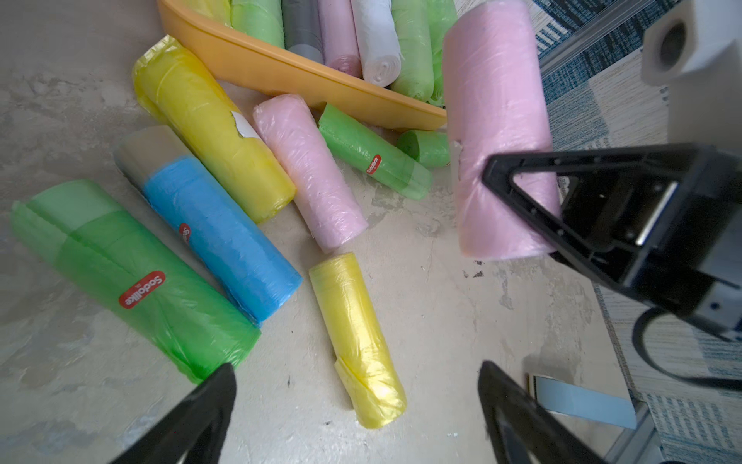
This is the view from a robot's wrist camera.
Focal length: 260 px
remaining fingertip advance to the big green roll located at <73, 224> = 6.6 cm
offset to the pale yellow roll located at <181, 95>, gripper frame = 12.9 cm left, 8.2 cm up and 14.7 cm forward
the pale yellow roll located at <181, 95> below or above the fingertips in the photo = Above
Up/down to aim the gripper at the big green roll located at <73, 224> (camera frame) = Up
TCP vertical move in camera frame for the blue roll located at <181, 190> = Up
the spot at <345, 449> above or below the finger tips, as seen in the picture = Below
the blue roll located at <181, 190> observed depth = 17.3 cm
